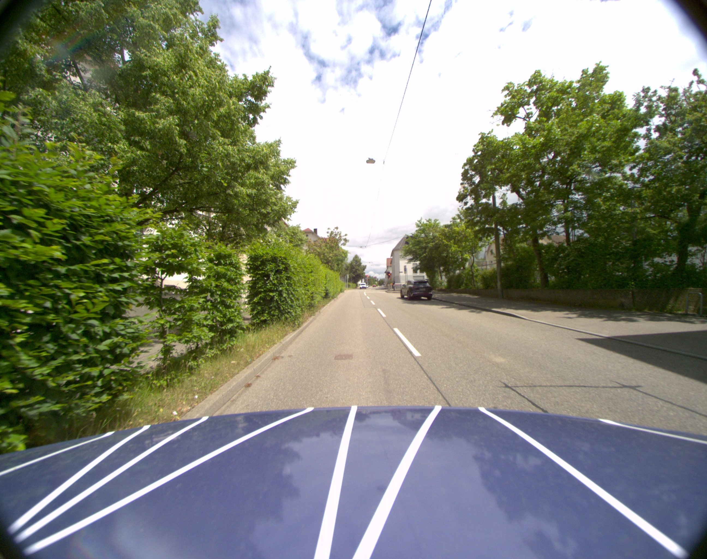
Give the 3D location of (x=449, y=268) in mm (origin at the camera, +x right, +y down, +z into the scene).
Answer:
(11004, -1583, 28938)

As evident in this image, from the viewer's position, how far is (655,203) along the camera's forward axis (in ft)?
27.0

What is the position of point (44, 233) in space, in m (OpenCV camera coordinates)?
(-2.16, -0.34, 1.73)

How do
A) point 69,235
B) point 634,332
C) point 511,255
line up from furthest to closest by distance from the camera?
point 511,255 → point 634,332 → point 69,235

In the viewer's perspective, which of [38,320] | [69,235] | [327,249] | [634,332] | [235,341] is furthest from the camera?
[327,249]

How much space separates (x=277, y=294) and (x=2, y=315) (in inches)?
214

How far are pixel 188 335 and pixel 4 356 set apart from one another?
7.95 ft

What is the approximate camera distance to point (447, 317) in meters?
10.4

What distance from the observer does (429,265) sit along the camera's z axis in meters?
32.1

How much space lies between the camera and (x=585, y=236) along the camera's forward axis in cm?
1232

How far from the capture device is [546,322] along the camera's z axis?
8481 millimetres

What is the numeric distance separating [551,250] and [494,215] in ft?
15.1

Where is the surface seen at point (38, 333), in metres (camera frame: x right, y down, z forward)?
(-2.07, 0.34, 1.62)

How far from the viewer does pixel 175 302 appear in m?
3.70

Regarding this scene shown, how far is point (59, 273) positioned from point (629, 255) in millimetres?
15241

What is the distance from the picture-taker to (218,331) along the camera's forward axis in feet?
15.0

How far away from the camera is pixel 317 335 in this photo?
7986 mm

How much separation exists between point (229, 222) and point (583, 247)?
15.3m

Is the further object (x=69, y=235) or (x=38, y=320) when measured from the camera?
(x=69, y=235)

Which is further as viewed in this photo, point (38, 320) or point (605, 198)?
point (605, 198)

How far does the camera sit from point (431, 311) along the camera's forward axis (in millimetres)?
12465

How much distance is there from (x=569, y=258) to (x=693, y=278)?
374 centimetres

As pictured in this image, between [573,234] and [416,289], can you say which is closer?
[573,234]
